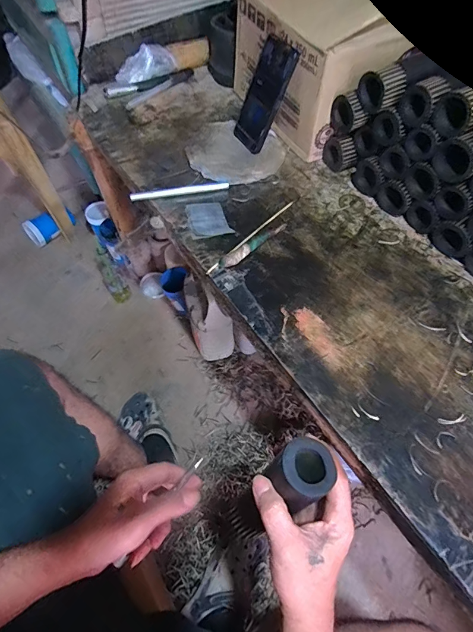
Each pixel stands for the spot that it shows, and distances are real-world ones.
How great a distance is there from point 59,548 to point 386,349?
0.41 meters

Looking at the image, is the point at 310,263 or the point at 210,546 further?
the point at 210,546

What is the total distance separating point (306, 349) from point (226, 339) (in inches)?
18.72

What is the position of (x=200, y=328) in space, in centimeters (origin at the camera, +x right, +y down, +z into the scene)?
(-8.5, 2.9, 87.4)

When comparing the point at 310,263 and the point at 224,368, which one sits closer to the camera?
the point at 310,263

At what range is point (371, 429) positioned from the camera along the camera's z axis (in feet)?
1.39

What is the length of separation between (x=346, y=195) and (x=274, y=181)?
123mm

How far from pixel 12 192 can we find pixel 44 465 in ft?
4.02

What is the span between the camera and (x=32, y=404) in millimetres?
499

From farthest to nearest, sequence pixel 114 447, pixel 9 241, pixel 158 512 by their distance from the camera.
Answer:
pixel 9 241
pixel 114 447
pixel 158 512

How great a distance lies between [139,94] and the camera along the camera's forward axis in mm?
747

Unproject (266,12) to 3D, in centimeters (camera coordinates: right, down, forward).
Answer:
(4.8, -48.0, 58.7)

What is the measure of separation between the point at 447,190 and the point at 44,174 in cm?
104.9

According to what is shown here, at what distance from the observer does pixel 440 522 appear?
0.38m

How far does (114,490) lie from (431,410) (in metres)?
0.36

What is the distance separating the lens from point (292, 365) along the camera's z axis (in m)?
0.46

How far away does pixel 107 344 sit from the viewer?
1.06 metres

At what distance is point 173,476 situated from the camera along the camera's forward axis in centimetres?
40.3

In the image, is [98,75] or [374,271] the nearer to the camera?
[374,271]

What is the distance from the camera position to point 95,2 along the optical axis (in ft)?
2.25

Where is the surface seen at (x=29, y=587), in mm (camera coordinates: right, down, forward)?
(-174, 227, 311)

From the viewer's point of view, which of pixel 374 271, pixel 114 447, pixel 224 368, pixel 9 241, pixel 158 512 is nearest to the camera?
pixel 158 512

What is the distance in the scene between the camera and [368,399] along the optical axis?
44.2 cm
